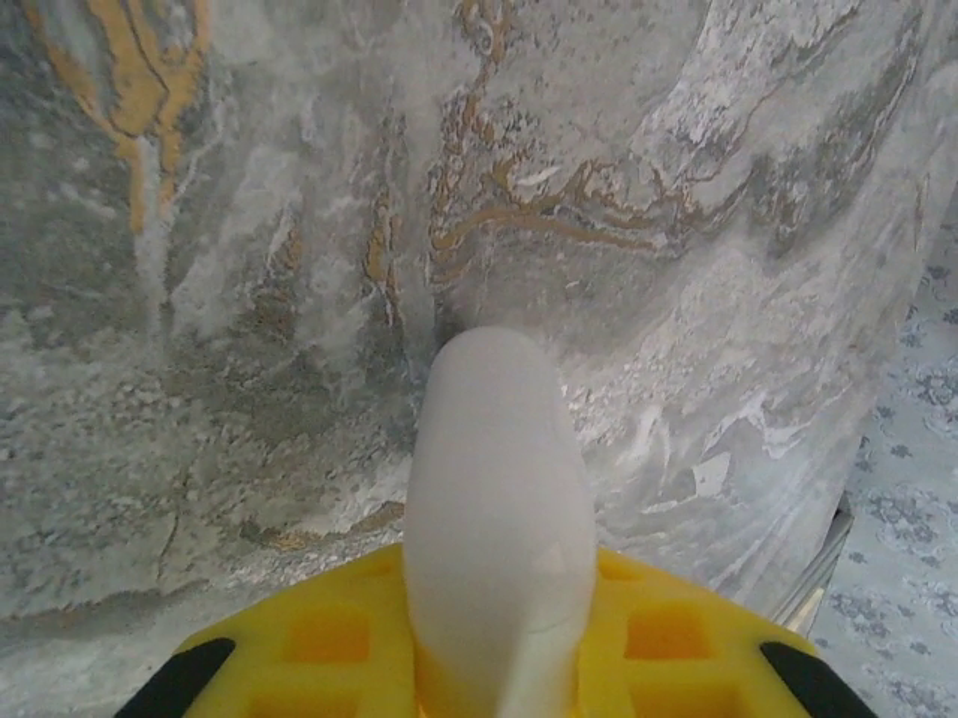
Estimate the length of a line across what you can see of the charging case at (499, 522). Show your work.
Physical size: about 2.2 cm
Edges: (404, 522), (595, 522)
Size in the image = 595 - 404 = 191 px
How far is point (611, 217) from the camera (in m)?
0.131
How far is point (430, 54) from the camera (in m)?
0.089
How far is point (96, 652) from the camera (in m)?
0.088
